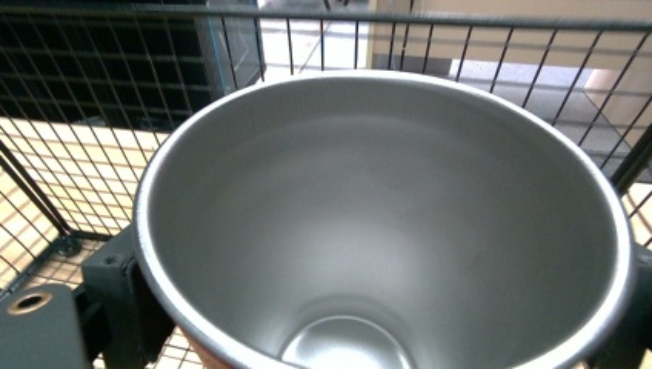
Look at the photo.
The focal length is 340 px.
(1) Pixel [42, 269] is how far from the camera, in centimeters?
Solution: 23.5cm
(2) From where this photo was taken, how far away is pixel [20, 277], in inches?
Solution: 9.1in
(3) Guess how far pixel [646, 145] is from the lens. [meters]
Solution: 0.124m
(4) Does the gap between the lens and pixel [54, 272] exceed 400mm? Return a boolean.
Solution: false
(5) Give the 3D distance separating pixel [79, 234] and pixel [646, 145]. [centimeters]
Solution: 34.1cm
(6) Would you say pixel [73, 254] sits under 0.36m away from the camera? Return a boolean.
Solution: true
